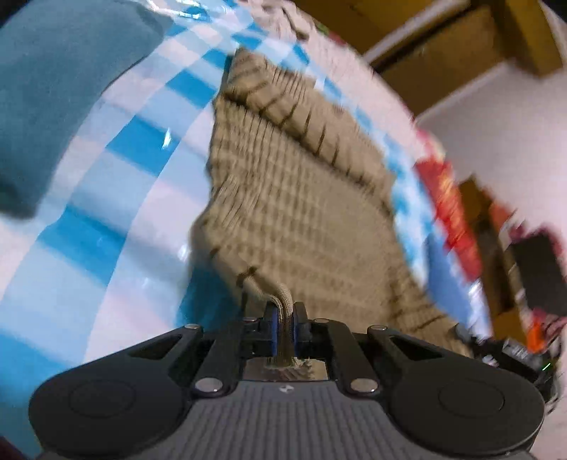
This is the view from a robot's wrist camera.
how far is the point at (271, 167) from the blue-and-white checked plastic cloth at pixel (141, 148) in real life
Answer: Roughly 14.8 centimetres in a straight line.
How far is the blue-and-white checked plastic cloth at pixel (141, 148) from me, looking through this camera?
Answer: Somewhere near 20.4 centimetres.
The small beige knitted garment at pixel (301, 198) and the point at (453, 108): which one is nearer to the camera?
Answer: The small beige knitted garment at pixel (301, 198) is closer to the camera.
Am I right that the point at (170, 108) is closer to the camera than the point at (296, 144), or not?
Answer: Yes
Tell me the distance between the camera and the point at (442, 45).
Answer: About 173.7 centimetres from the camera.
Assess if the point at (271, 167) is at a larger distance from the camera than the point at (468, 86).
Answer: No
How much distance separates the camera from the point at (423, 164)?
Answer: 67.2 centimetres, roughly.
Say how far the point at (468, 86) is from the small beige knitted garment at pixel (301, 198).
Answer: Looks like 335.1 centimetres.
